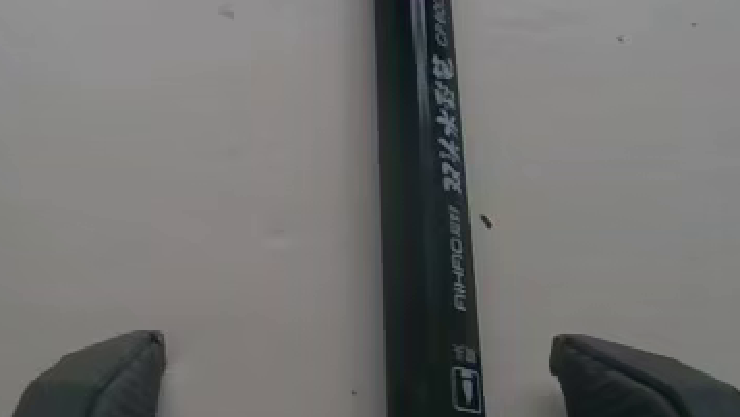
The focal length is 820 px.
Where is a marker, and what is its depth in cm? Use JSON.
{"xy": [428, 216], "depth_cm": 10.5}
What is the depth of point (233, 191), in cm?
11.6
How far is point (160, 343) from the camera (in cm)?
10.3
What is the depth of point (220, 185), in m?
0.116
